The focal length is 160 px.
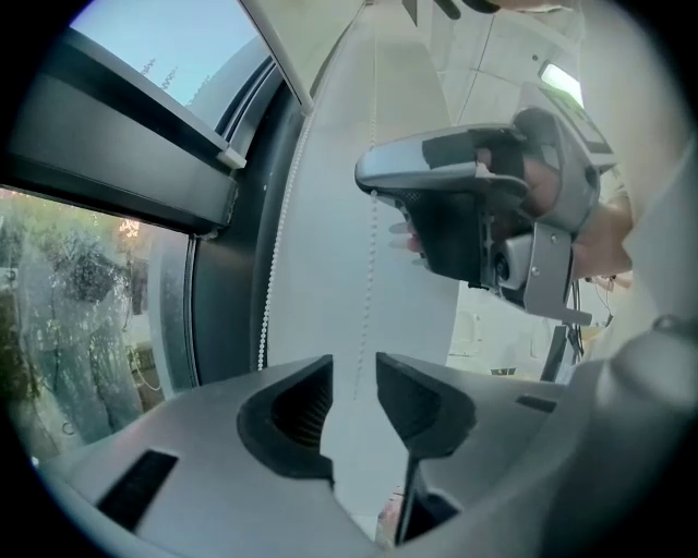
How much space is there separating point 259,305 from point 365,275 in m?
0.14

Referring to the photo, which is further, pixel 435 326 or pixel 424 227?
pixel 435 326

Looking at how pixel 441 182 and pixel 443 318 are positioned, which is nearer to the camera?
pixel 441 182

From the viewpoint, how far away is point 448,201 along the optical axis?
10.5 cm

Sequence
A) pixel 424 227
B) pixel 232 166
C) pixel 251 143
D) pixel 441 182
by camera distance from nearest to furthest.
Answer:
pixel 441 182 → pixel 424 227 → pixel 232 166 → pixel 251 143

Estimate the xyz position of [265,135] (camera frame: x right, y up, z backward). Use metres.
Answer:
(-0.122, 0.203, -0.176)

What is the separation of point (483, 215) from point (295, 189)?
0.728ft

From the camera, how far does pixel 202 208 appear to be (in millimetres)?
137

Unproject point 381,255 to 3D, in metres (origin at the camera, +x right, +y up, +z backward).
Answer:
(0.036, 0.026, -0.191)

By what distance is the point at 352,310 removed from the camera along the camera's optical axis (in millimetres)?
195

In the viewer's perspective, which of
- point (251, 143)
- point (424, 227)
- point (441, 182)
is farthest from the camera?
point (251, 143)

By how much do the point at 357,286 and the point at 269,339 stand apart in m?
0.14

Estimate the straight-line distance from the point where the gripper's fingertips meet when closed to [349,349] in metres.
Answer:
0.09

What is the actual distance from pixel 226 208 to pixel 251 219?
0.04 metres

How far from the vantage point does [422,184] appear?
3.78 inches

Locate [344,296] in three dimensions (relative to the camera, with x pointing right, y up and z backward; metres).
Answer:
(-0.008, -0.024, -0.197)

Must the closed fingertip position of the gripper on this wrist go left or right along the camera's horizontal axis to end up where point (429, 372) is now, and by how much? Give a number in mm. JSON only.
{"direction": "right", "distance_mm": 21}

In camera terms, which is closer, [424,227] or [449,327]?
[424,227]

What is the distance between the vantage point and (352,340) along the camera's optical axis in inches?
7.68

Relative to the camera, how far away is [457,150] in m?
0.07

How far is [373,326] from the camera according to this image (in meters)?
0.19

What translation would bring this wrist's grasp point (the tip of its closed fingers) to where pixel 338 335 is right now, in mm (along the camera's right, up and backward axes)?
(-23, -19, -88)

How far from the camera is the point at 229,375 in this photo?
18.3 cm

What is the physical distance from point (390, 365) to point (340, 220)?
17.2 cm

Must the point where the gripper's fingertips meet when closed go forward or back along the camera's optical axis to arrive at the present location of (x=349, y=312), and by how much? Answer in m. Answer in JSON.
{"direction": "forward", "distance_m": 0.085}

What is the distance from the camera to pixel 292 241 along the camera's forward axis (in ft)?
0.68

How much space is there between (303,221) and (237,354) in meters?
0.20
